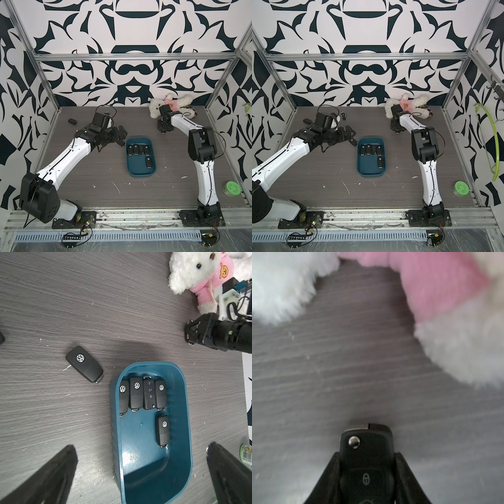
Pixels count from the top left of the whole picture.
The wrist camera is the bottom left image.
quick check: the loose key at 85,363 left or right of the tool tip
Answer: left
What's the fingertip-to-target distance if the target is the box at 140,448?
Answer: 233 millimetres
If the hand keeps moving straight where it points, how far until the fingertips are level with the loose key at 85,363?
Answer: 167 millimetres
